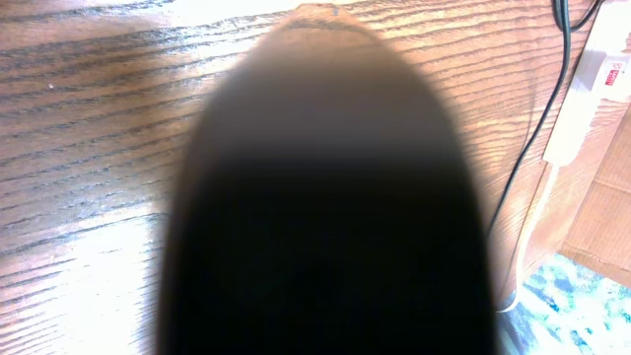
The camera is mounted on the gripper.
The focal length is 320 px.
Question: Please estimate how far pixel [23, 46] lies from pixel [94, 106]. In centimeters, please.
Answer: I get 2.6 centimeters.

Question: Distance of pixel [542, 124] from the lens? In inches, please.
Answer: It's 14.7 inches away.

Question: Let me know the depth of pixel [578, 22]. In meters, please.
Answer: Approximately 0.350 meters.

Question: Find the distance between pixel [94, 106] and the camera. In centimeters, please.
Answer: Estimated at 12.2 centimeters.

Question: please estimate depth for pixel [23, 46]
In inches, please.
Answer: I'd say 4.1 inches.

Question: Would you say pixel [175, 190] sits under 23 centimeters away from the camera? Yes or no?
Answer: Yes

